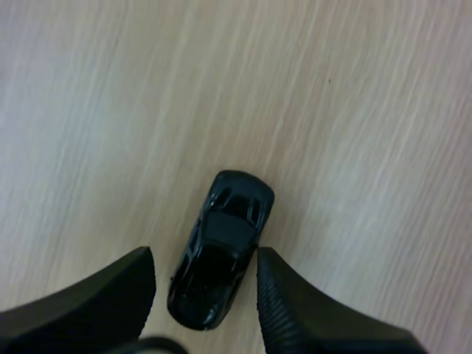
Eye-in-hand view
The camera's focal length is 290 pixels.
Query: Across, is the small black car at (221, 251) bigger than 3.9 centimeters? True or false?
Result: False
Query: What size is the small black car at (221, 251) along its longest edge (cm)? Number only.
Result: 7.3
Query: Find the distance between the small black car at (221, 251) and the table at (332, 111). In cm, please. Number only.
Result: 7.9
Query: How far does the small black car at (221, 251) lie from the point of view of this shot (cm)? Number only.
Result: 12.0
